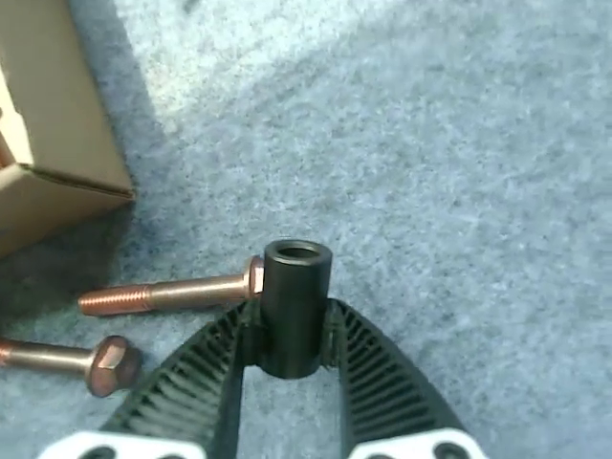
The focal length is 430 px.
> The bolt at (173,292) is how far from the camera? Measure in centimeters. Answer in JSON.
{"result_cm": 14.7}
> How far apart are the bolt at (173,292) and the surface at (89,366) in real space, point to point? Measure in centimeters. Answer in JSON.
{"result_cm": 3.6}
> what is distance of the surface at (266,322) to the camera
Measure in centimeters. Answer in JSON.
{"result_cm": 11.6}
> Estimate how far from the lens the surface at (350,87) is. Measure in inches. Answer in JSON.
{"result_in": 6.0}
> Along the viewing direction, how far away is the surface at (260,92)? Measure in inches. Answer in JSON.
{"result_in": 6.1}
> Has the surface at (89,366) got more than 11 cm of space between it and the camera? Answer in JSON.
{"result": true}
